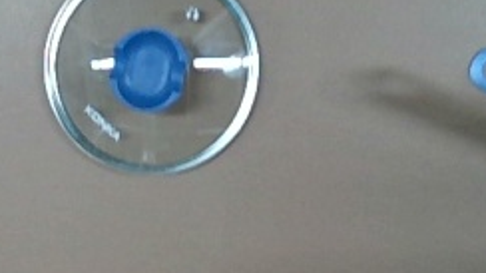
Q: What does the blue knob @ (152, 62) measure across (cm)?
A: 5.5 centimetres.
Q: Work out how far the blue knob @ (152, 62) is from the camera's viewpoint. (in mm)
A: 570 millimetres.
